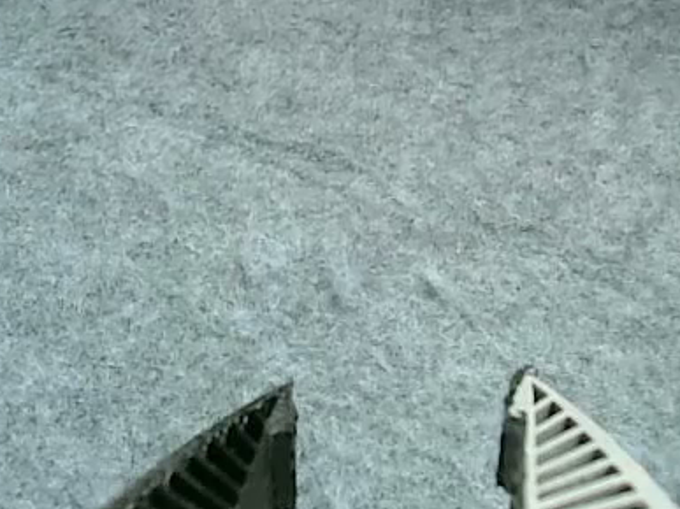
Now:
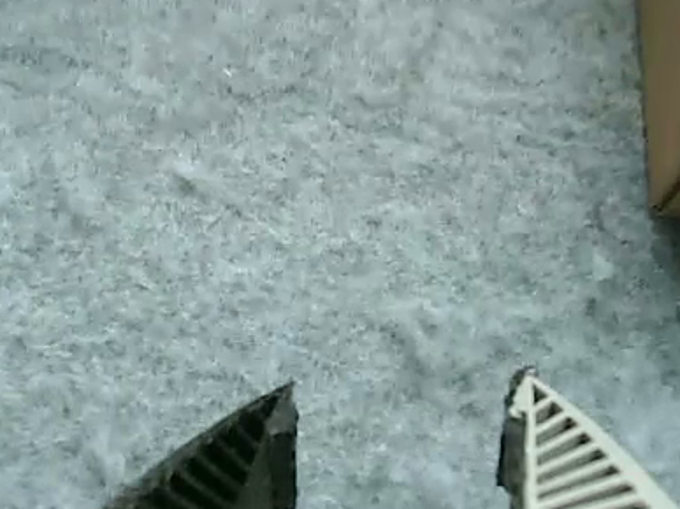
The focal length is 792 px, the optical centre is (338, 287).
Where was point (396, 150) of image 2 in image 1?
[614, 301]
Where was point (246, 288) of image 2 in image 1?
[466, 389]
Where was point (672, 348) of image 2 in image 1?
out of view
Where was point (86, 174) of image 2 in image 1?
[346, 262]
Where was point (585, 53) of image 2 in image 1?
out of view
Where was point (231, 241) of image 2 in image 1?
[458, 345]
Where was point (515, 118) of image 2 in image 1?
out of view
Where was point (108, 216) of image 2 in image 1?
[358, 301]
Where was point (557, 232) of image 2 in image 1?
out of view
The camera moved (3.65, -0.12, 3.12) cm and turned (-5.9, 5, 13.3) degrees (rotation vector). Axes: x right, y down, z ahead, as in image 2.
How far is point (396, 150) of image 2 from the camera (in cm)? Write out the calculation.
Same point in image 1: (614, 301)
Lens distortion: small
Corrected for the turn = (614, 301) rotated by (5.9, -5, -13.3) degrees = (527, 166)
Disparity in x = 527 - 396 = 131 px
Pixels from centre = 527 - 338 = 189 px
Depth = (focal length · move right - pixels from centre · move ahead) / disparity = (792 · 3.65 - 189 · 3.12) / 131 = (2890.8 - 589.68) / 131 = 2301.12 / 131 = 17.6 cm
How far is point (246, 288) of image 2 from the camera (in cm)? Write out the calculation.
Same point in image 1: (466, 389)
Lens distortion: small
Corrected for the turn = (466, 389) rotated by (5.9, -5, -13.3) degrees = (406, 283)
Disparity in x = 406 - 246 = 160 px
Pixels from centre = 406 - 338 = 68 px
Depth = (focal length · move right - pixels from centre · move ahead) / disparity = (792 · 3.65 - 68 · 3.12) / 160 = (2890.8 - 212.16) / 160 = 2678.64 / 160 = 16.7 cm
